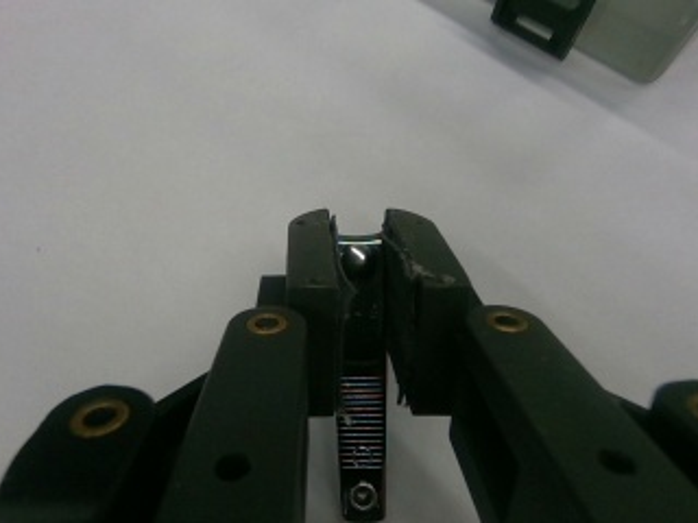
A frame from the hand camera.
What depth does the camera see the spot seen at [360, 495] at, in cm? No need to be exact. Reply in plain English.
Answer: The camera is 9 centimetres from the spot seen at [360, 495].
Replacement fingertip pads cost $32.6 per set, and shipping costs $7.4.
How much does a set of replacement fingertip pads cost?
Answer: A set of replacement fingertip pads costs $32.6.
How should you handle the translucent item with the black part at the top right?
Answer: Grip gently, without squeezing hard
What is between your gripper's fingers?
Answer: A shiny metal nail clipper
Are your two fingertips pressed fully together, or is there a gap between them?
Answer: There is a gap
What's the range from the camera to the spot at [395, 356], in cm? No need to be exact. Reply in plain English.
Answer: I'd say 9 centimetres.
